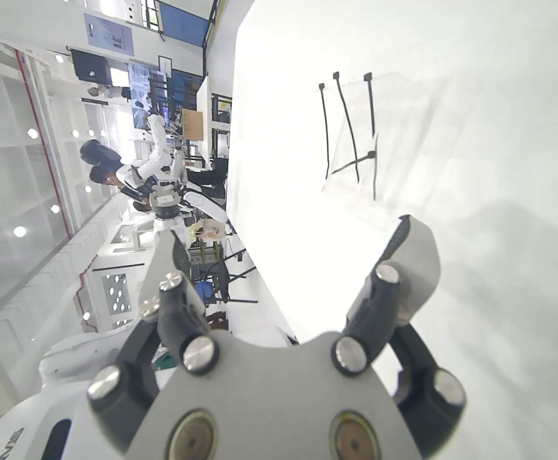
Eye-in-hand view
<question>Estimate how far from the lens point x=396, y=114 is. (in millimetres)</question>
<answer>161</answer>
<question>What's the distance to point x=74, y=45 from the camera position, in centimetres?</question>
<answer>378.3</answer>
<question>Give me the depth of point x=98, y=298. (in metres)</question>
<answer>4.849</answer>
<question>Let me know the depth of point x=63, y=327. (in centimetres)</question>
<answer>408.1</answer>
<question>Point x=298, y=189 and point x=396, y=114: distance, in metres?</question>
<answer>0.159</answer>
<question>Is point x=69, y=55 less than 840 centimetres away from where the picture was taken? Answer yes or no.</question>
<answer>Yes</answer>
